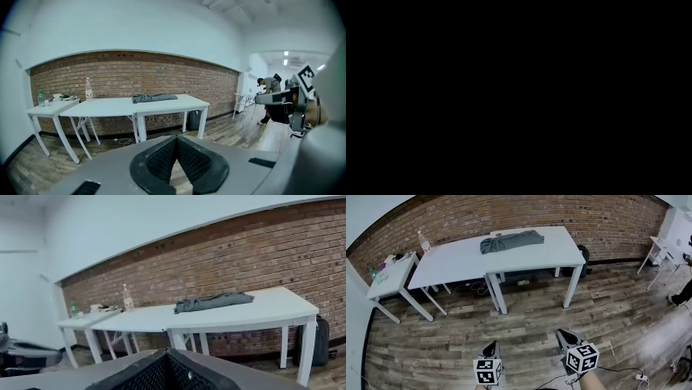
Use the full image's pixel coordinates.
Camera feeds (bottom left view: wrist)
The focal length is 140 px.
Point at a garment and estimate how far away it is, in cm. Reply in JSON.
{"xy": [213, 301], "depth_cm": 92.4}
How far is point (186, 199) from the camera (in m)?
1.156
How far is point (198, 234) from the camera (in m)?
1.293
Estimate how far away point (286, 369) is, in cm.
91.4
